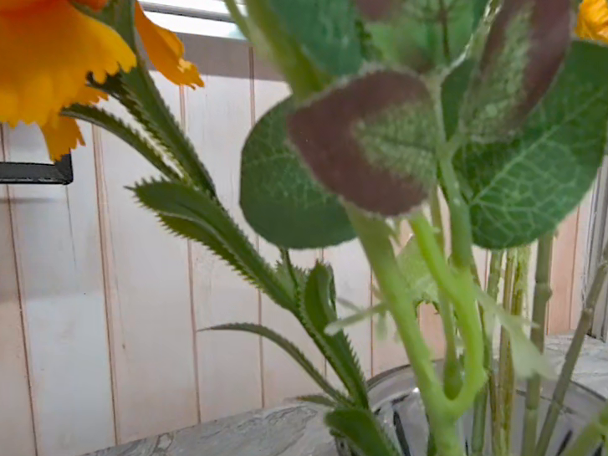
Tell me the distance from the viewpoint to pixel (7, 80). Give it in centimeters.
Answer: 13.7 centimeters.
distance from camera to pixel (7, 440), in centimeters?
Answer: 54.2 centimeters from the camera.
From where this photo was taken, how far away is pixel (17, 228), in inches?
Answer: Estimated at 20.5 inches.
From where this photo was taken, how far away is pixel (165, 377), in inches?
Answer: Roughly 23.0 inches from the viewpoint.
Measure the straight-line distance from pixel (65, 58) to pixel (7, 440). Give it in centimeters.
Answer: They're about 49.8 centimeters apart.
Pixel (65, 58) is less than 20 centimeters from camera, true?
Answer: yes
